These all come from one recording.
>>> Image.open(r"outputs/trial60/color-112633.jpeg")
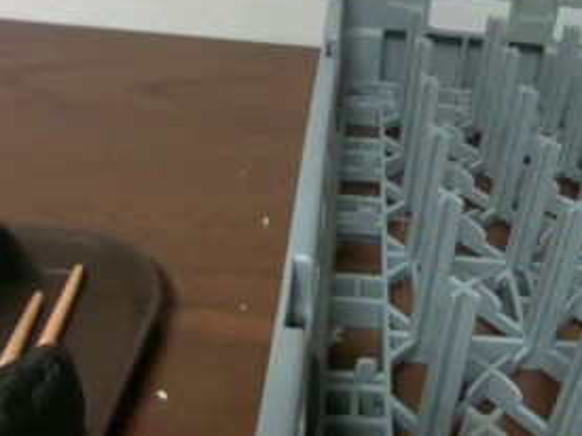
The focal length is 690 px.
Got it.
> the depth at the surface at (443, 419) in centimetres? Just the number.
26.3
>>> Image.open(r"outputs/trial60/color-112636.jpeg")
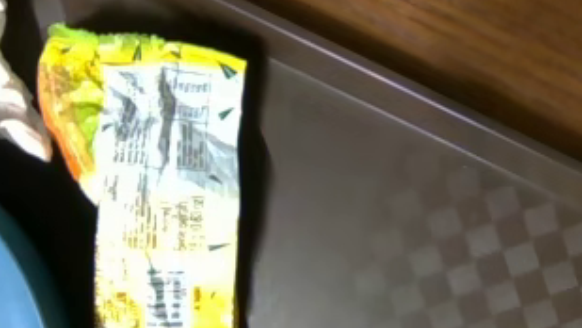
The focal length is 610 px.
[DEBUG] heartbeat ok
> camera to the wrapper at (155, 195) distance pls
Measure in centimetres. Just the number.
23.1
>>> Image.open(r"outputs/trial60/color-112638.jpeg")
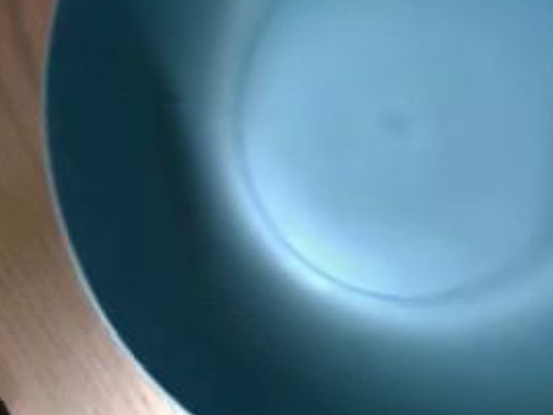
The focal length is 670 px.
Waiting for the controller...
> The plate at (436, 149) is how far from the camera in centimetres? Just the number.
20.2
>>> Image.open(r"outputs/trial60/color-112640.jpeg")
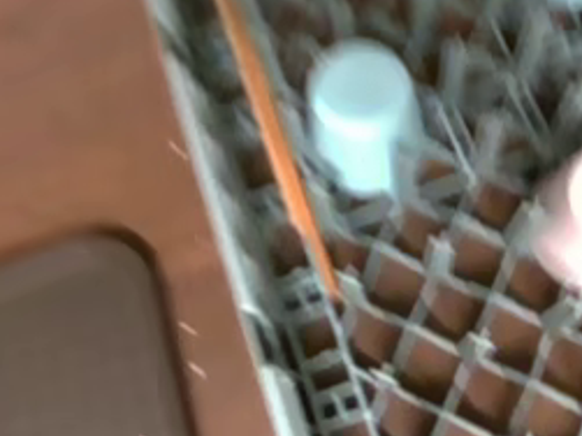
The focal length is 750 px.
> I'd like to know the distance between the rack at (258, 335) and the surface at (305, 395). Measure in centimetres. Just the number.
8.6
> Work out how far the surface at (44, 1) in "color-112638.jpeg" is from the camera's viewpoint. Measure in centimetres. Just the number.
26.7
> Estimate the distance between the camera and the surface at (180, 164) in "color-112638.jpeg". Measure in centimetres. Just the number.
23.0
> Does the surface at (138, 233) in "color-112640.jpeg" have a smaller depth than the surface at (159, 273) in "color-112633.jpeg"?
nope
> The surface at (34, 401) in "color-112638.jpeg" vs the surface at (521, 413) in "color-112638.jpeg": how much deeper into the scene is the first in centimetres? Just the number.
12.1
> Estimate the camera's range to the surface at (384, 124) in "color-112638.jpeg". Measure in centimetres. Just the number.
20.8
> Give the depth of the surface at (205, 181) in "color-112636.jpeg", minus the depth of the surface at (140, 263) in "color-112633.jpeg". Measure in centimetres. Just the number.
-13.3
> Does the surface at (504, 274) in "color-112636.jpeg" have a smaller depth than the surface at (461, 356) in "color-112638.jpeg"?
nope
